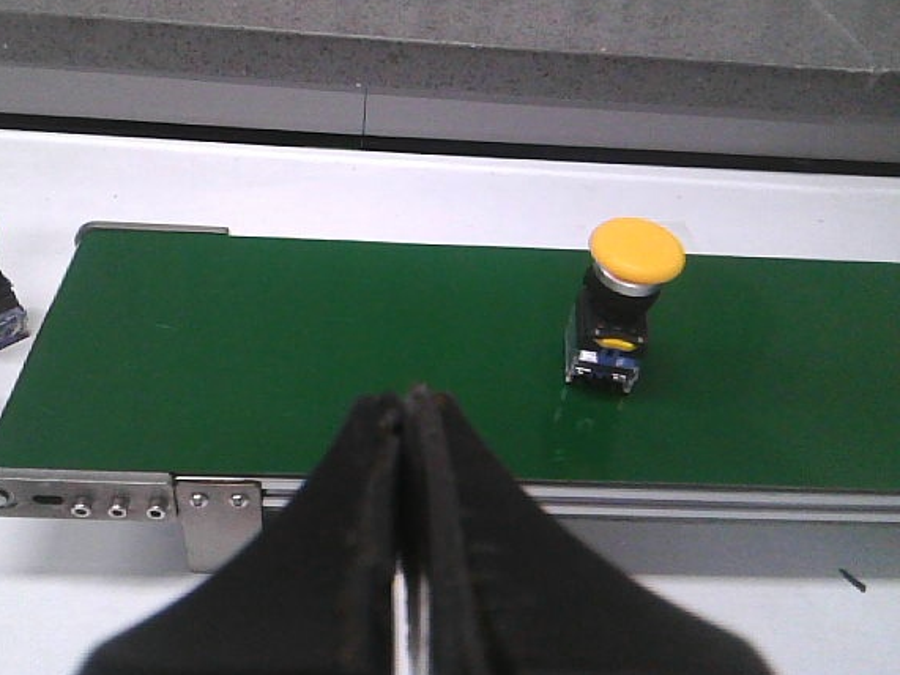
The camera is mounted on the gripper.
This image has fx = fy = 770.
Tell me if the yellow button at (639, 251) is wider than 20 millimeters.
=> Yep
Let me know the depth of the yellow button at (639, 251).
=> It's about 329 millimeters away.
